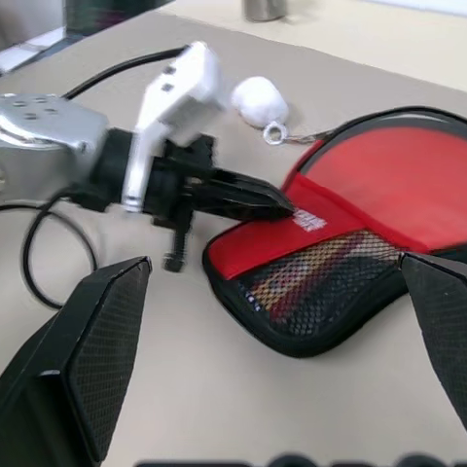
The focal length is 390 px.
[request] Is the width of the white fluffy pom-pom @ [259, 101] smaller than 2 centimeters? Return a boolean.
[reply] false
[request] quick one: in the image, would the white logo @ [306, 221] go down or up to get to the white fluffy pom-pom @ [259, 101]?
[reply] up
